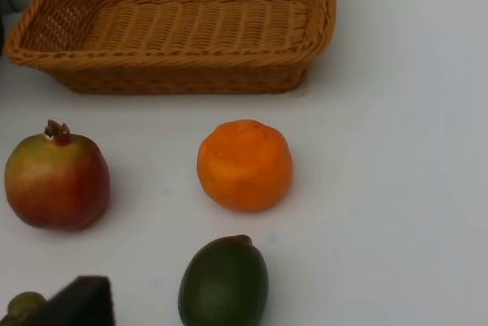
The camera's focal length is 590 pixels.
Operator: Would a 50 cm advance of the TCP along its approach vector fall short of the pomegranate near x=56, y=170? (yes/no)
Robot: No.
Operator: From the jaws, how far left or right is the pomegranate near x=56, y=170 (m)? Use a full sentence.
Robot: The lateral move that lines the hand up with the pomegranate near x=56, y=170 is 0.165 m to the left.
